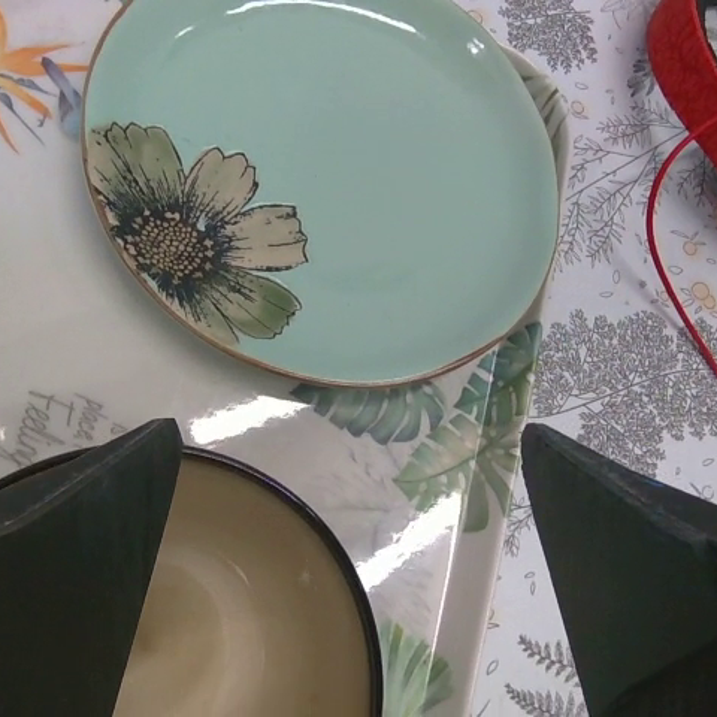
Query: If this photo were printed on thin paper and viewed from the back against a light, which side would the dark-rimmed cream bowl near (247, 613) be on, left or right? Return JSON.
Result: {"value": "right"}
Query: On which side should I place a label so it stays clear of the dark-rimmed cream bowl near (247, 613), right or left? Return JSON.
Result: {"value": "right"}
